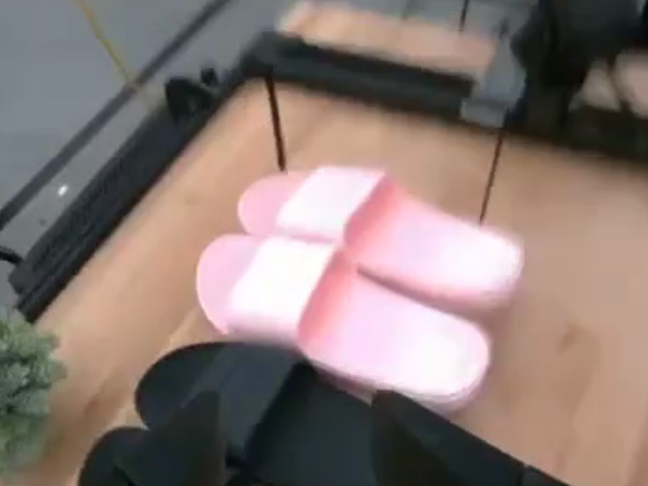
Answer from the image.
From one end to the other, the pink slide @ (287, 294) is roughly 9.5 inches.
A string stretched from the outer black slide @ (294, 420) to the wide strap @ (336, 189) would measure 7.5 inches.
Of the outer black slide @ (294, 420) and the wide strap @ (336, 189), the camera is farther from the wide strap.
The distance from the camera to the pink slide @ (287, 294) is 17.3 inches.
